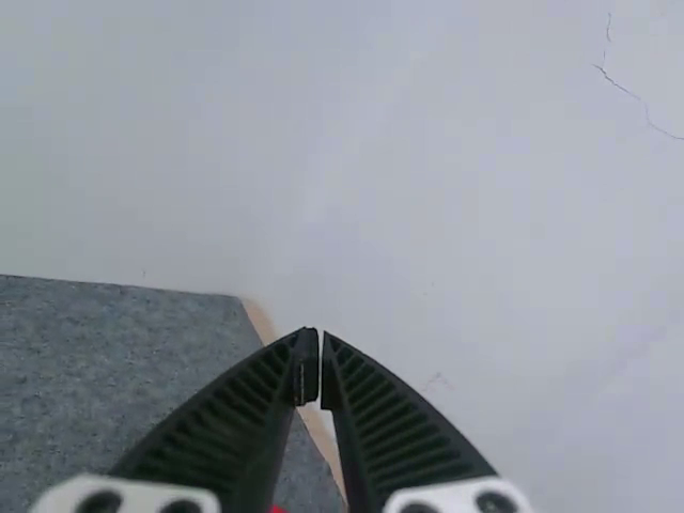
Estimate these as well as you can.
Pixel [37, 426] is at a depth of 42.6 cm.
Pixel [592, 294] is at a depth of 44.5 cm.
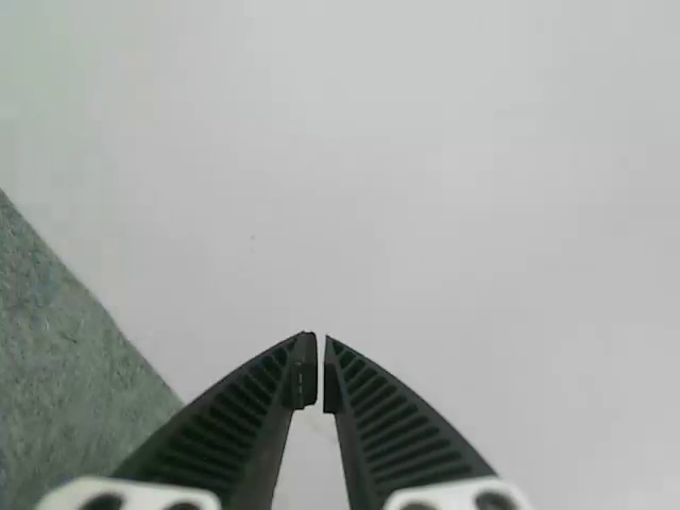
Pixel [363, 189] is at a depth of 29.9 cm.
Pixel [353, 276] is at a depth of 33.2 cm.
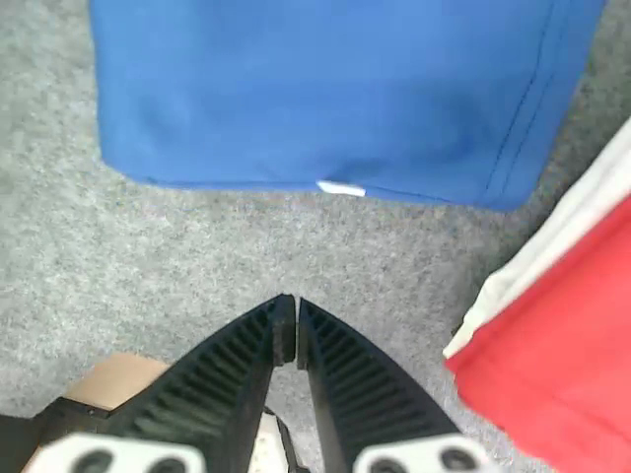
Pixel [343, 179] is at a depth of 17.3 cm.
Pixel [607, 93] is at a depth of 18.0 cm.
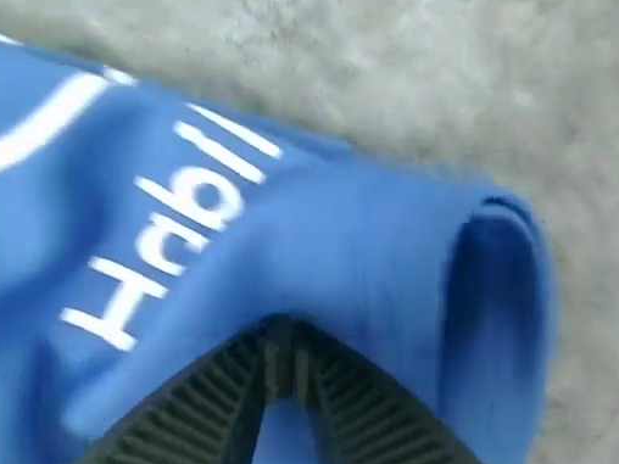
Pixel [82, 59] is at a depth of 13.2 cm.
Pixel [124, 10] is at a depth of 13.2 cm.
